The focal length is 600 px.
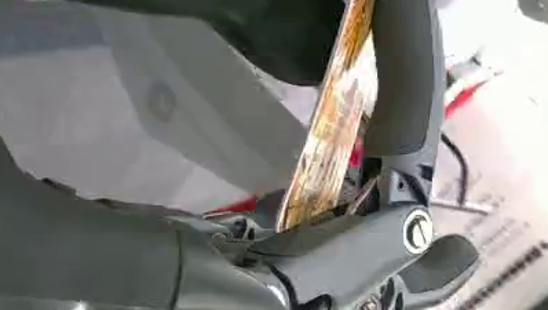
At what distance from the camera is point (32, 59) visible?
183.0 centimetres

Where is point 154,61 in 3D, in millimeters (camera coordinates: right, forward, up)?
(-259, 1355, 210)

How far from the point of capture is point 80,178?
103.64 inches

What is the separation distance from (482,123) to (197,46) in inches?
171.13

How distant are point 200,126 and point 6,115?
918 millimetres

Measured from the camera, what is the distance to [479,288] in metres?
5.450

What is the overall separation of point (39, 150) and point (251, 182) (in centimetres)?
125.9

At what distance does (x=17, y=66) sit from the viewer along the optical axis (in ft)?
5.927

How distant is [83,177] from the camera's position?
2.629 m

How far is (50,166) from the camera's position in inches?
94.01

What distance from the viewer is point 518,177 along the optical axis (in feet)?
16.706

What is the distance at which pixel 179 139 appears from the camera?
137.8 centimetres

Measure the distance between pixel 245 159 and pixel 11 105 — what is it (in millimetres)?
1018

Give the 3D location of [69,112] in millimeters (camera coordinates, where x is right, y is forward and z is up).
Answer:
(-700, 2178, 154)

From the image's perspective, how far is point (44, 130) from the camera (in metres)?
2.174

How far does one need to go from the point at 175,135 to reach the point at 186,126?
45 millimetres

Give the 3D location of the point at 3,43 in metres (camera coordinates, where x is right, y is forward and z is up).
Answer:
(-0.723, 1.699, 0.306)
